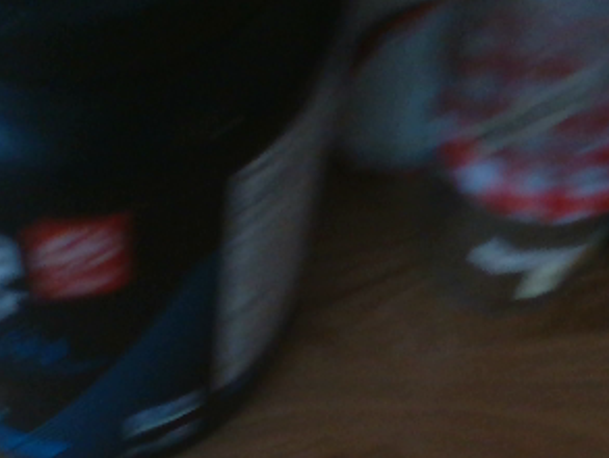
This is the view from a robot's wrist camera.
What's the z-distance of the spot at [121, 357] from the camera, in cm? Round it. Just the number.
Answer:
34
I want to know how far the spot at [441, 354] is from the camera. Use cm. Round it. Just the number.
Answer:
43
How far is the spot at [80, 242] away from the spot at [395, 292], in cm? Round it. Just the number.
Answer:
18
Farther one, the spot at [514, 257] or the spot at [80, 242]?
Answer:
spot at [514, 257]
